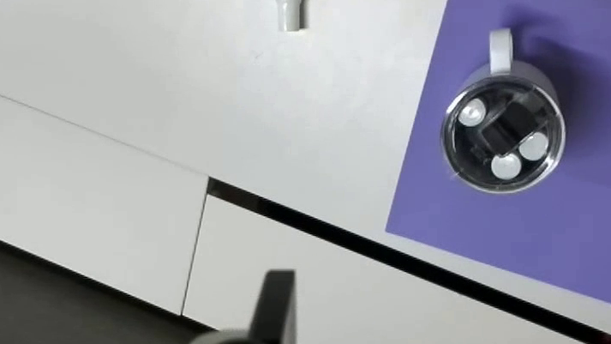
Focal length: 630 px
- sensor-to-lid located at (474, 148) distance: 45.9 cm
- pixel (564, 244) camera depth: 54.7 cm
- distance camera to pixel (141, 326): 70.6 cm
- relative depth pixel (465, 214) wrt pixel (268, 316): 43.9 cm
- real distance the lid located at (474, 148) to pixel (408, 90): 11.4 cm
